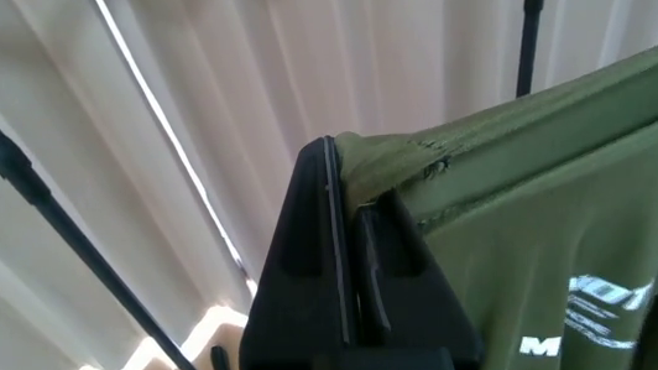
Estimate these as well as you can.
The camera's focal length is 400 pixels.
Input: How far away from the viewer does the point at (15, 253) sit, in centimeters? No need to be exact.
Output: It's about 83 cm away.
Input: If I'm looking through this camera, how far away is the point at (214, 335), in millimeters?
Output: 1156 mm, roughly.
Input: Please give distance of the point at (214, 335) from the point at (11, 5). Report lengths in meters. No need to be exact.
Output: Roughly 0.92 m.
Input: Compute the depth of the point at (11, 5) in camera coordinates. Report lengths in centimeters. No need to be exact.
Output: About 59 cm.
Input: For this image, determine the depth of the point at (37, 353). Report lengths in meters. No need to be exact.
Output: The camera is 1.01 m from the point at (37, 353).
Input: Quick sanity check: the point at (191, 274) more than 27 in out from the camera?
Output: Yep.
